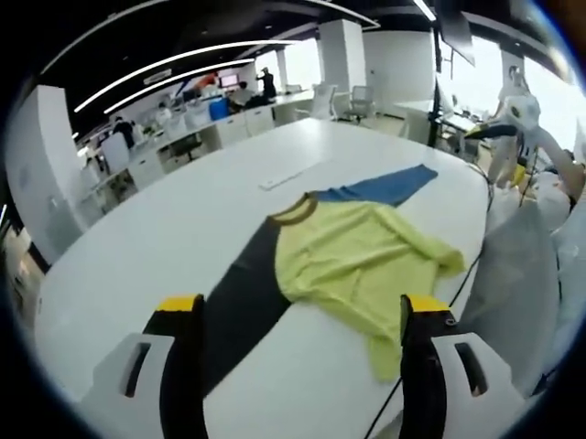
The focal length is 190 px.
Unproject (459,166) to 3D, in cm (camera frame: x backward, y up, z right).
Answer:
(-58.5, 19.5, 65.5)

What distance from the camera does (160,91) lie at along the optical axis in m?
4.368

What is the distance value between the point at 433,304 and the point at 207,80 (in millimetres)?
7935

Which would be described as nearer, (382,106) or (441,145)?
(441,145)

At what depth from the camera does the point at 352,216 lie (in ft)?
1.399

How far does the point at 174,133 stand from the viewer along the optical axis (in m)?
1.747

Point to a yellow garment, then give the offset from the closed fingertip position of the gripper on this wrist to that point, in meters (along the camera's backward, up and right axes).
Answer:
[366, 256], offset (-0.202, -0.025, 0.120)

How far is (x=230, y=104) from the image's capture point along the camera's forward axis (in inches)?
83.33

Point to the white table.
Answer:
(165, 239)

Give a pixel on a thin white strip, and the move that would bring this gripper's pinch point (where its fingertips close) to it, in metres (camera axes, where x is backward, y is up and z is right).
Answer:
(288, 175), offset (-0.496, 0.177, -0.035)

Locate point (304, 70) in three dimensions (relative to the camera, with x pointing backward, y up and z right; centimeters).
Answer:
(-470.0, 432.3, 11.7)

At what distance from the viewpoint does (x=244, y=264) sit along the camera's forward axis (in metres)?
0.359

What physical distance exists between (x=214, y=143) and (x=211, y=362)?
262.7 cm

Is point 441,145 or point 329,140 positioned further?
point 441,145

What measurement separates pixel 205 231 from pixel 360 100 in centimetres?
380.7

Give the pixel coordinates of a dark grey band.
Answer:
[244,303]

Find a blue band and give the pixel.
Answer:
(389, 187)

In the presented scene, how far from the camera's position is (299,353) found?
0.222 metres

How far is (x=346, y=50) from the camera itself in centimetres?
298.3

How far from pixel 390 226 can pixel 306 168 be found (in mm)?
363

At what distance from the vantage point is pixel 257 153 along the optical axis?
82.4cm

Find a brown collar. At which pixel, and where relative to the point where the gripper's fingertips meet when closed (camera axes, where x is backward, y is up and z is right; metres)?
(295,210), offset (-0.344, 0.058, -0.010)

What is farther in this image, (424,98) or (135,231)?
(424,98)
